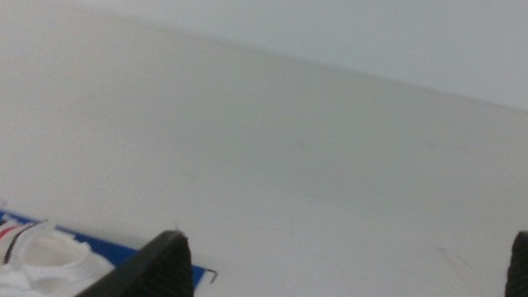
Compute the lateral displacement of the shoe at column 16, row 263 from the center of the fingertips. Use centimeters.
left by 21
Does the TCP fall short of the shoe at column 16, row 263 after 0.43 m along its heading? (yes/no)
no
